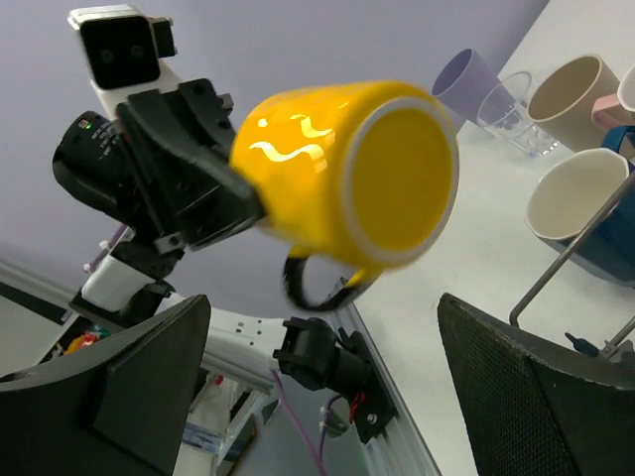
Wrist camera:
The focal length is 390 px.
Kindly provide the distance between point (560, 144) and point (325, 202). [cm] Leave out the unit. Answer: 48.7
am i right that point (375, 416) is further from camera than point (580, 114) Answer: Yes
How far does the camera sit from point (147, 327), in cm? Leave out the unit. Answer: 10.8
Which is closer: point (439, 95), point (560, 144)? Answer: point (560, 144)
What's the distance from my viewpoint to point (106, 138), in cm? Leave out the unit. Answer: 24.4
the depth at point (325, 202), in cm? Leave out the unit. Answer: 14.5
